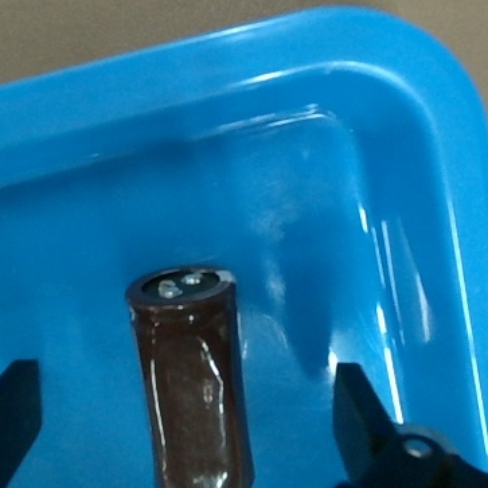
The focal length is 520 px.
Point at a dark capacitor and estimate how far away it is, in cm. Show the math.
Pixel: (190, 387)
Edge pixels: (145, 394), (243, 385)
Span in the image = √((243 − 145)² + (394 − 385)²) = 98 px
Real span ≈ 2.6 cm
Distance from the camera = focal length × real span ÷ span in the image = 520 × 2.6 ÷ 98 = 13.8 cm
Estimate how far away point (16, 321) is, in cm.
15.7
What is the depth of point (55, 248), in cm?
15.3
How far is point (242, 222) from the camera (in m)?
0.15
